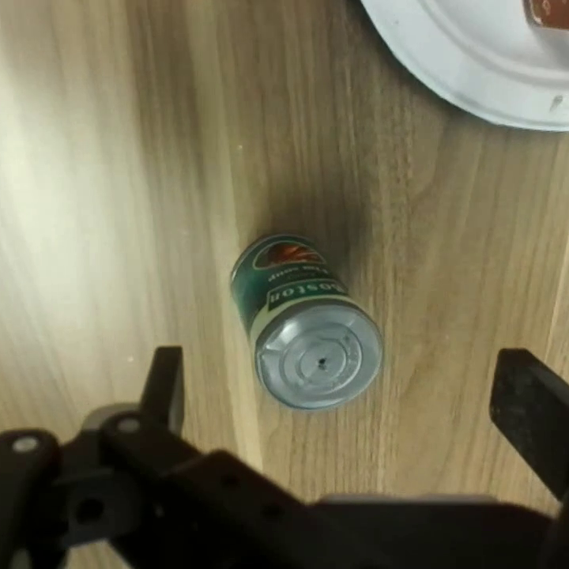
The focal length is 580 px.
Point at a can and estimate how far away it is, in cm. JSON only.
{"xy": [308, 324], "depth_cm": 19.3}
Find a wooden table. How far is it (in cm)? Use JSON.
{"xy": [62, 182], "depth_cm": 22.4}
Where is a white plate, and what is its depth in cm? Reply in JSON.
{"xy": [501, 91], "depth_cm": 21.2}
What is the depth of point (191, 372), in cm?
27.4
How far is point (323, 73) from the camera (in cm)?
21.9
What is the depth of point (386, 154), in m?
0.24
